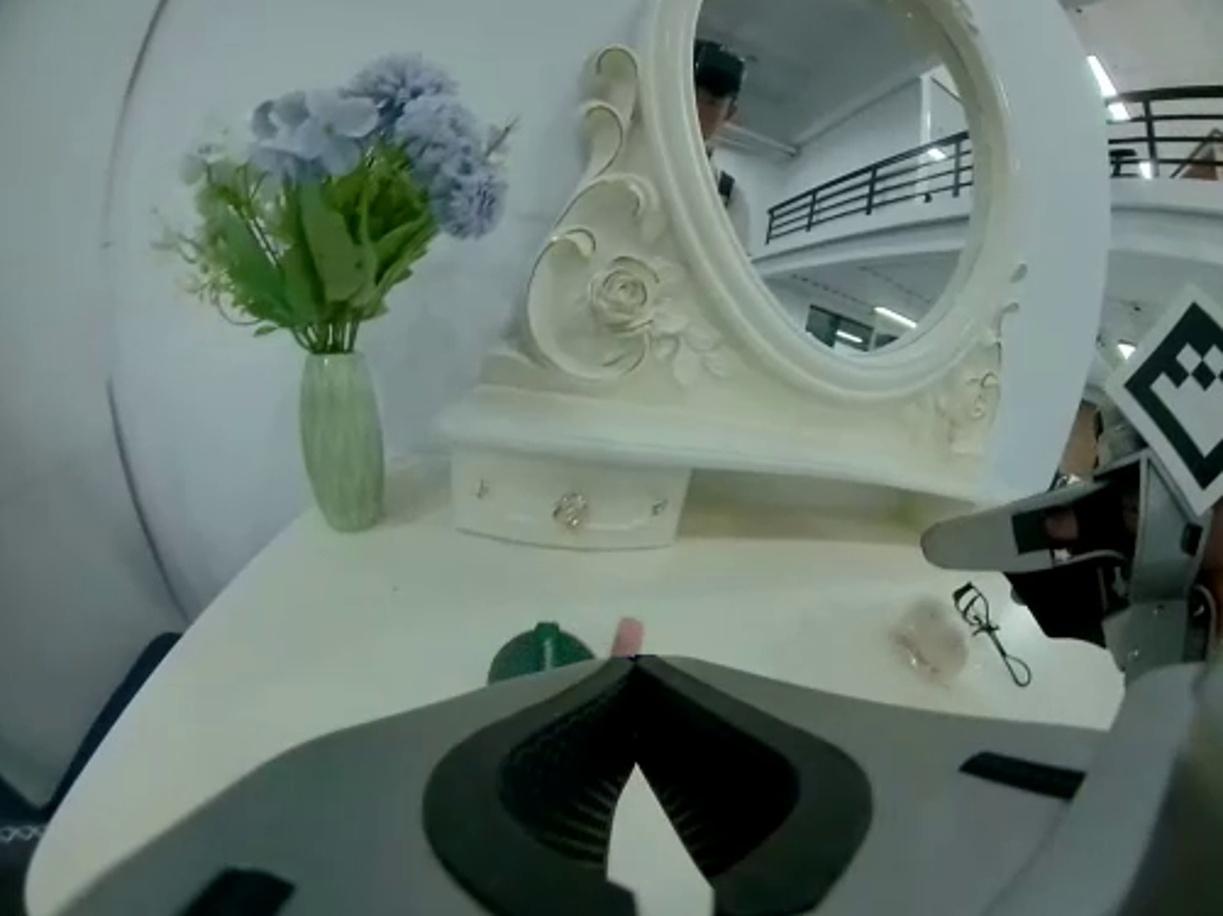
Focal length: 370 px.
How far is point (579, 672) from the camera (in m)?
0.097
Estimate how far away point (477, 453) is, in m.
0.234
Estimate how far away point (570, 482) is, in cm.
24.6
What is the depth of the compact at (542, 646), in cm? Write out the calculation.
Actual span ≈ 4.3 cm
Edges: (493, 660), (578, 637)
Span in pixels = √((578 - 493)² + (660 - 637)²) = 88 px
Depth = focal length × actual span / span in pixels = 370 × 4.3 / 88 = 18.1 cm
